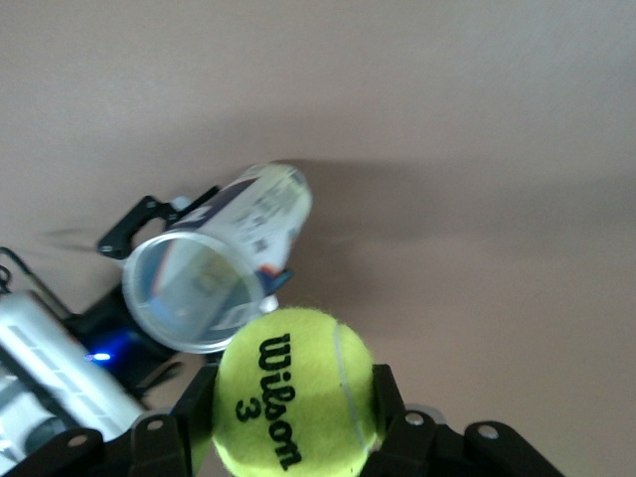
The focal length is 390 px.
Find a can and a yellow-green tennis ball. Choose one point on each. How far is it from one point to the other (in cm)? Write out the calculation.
Can: at (197, 280), depth ~ 23.6 cm
Yellow-green tennis ball: at (294, 416), depth ~ 12.7 cm
Gap across the image ~ 7.5 cm
Depth gap = 23.6 - 12.7 = 10.9 cm
Total distance = sqrt(gap across the image**2 + depth gap**2) = sqrt(7.5**2 + 10.9**2) = 13.2 cm
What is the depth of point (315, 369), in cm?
13.4
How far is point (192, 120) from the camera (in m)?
0.391
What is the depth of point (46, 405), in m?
0.297
